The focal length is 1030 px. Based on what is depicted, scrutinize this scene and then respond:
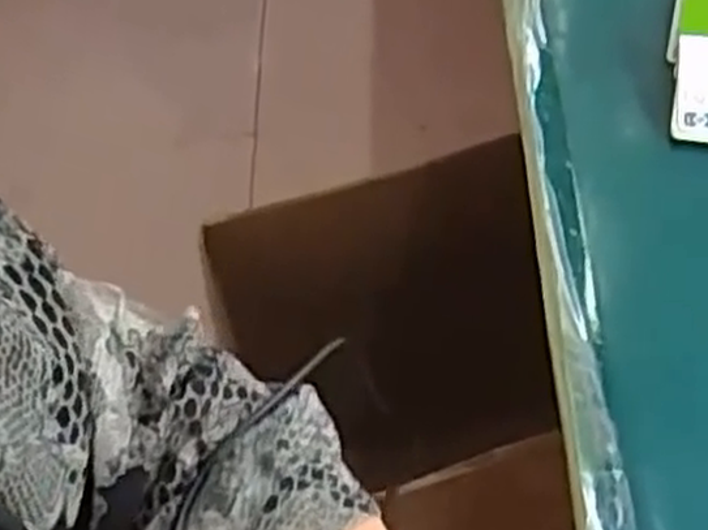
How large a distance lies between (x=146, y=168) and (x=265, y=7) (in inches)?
15.70

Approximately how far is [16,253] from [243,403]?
9.4cm

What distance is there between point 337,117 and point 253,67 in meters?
0.194

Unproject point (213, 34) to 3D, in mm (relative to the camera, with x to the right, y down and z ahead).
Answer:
(-268, -447, 2061)

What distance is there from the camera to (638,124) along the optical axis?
60.1cm

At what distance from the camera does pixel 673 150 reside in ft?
1.901

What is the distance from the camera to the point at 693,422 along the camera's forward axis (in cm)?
46.5

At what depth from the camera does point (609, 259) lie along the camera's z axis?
538 mm

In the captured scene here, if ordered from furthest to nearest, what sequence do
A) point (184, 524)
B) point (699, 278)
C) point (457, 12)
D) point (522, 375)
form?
point (457, 12) → point (522, 375) → point (699, 278) → point (184, 524)

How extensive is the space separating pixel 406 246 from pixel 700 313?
0.605m

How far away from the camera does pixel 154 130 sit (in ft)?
6.611

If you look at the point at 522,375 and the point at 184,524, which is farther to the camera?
the point at 522,375

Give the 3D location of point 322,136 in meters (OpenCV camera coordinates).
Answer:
(-0.056, -0.245, 1.994)

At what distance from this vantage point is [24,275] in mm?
307

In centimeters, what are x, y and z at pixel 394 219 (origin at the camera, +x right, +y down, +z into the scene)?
(4.2, -4.7, 106.0)

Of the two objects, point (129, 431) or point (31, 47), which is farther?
point (31, 47)

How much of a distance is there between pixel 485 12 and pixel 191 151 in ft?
2.013

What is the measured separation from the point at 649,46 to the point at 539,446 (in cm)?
29.4

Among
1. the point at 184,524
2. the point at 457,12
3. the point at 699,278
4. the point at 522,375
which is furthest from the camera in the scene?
the point at 457,12

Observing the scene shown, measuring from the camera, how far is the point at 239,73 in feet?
6.700

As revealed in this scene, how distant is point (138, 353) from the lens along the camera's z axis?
358 millimetres

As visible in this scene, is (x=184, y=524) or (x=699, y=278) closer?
(x=184, y=524)

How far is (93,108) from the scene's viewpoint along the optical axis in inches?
79.15
